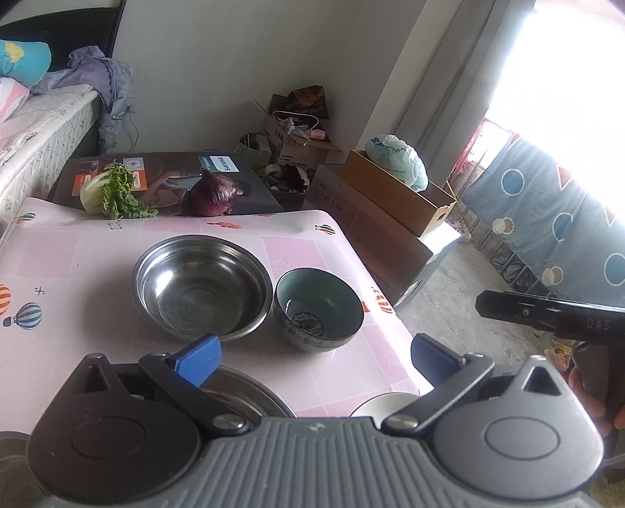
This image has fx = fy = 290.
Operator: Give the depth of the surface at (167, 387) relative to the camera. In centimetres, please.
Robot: 6.6 centimetres.
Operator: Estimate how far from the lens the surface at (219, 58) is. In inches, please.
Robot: 53.1 inches.
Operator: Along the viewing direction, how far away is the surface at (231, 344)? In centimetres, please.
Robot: 32.4 centimetres.
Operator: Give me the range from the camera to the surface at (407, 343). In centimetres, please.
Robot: 42.8 centimetres.
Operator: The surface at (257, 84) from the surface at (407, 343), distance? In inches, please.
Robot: 66.6 inches.
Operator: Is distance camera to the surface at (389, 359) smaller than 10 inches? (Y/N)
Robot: N.
